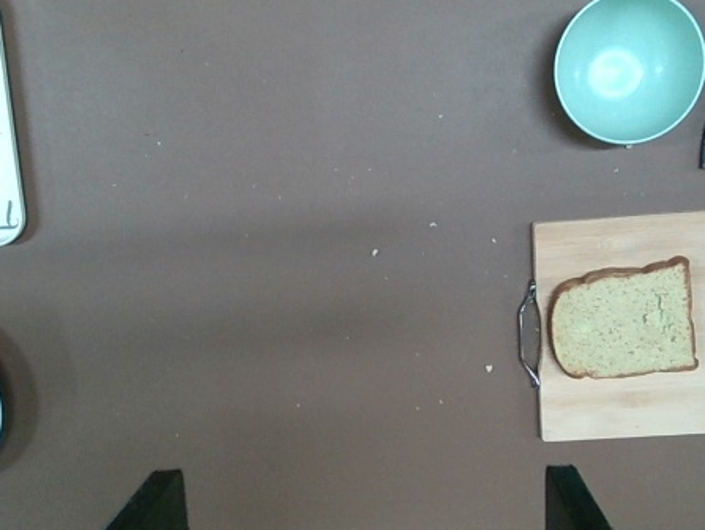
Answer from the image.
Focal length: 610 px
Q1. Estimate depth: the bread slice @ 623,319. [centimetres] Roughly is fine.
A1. 60 cm.

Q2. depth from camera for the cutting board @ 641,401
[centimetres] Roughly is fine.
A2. 61 cm.

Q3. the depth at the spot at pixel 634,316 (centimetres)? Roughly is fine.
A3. 60 cm.

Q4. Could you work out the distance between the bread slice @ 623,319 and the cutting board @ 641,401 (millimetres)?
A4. 92 mm.

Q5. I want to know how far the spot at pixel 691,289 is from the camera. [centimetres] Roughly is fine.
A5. 58 cm.

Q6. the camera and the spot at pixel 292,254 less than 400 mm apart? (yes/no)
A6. No.

